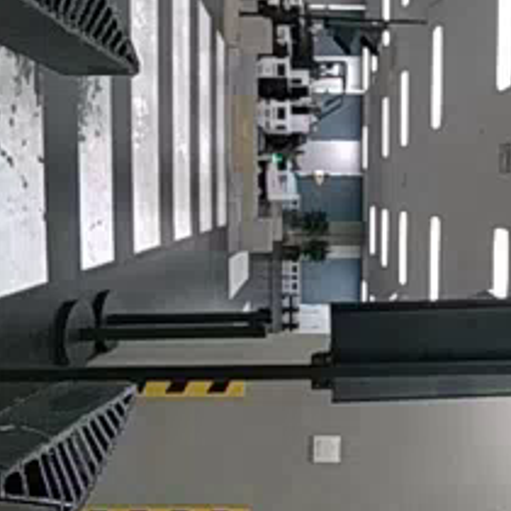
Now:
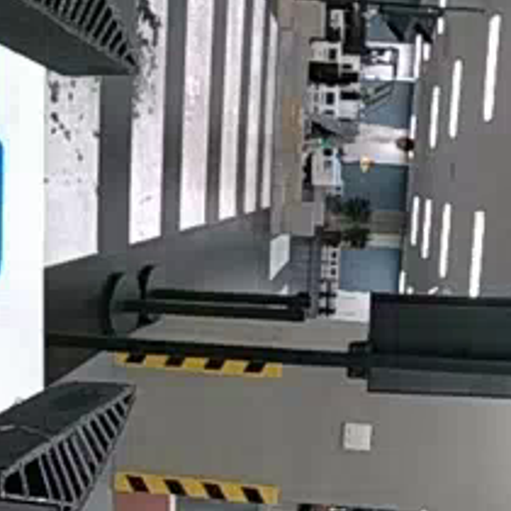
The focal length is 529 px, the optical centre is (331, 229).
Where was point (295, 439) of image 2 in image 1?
[264, 457]
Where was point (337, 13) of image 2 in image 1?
[283, 29]
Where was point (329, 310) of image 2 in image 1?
[292, 325]
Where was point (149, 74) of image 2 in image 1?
[94, 96]
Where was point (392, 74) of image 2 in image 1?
[342, 87]
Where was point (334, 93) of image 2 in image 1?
[285, 108]
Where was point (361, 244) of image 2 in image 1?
[320, 257]
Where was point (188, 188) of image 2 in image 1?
[141, 210]
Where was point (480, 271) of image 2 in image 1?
[439, 276]
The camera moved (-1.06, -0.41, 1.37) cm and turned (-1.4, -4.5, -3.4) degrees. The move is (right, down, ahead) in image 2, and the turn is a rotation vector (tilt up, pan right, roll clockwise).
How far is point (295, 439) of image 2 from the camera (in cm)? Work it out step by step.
Match in image 1: (264, 457)
Lens distortion: small
Without the rotation = (264, 457) rotated by (1.4, 4.5, 3.4) degrees = (294, 437)
Disparity in y = 437 - 439 = -2 px, too small to triangulate
Depth ≈ 244.5 cm
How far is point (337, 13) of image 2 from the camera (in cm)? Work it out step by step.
Match in image 1: (283, 29)
Lens distortion: small
Without the rotation = (283, 29) rotated by (1.4, 4.5, 3.4) degrees = (337, 13)
Disparity in x = 337 - 337 = 0 px, too small to triangulate
Depth ≈ 903.8 cm
